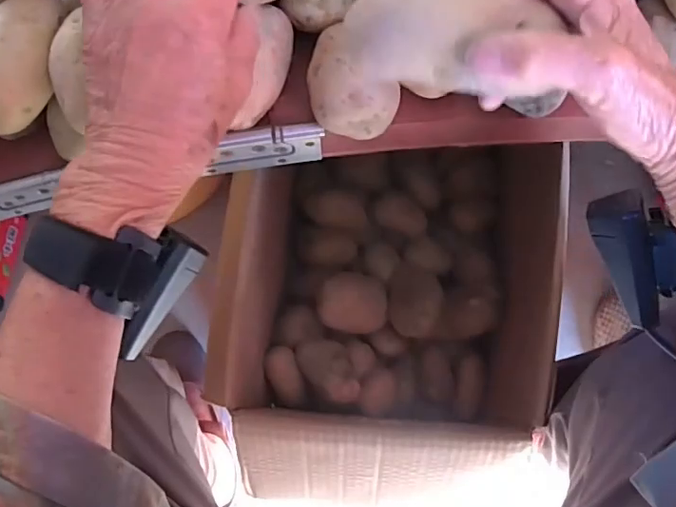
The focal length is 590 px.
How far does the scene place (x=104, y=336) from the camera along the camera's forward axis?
0.233m

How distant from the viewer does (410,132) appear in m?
0.367

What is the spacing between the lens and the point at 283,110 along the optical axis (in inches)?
13.75

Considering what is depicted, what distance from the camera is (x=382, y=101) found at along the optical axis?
1.025ft

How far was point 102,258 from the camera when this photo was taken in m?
0.220

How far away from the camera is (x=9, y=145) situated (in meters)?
0.343

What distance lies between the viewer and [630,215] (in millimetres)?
252

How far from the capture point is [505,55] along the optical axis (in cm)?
20.7

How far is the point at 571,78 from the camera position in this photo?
201 mm
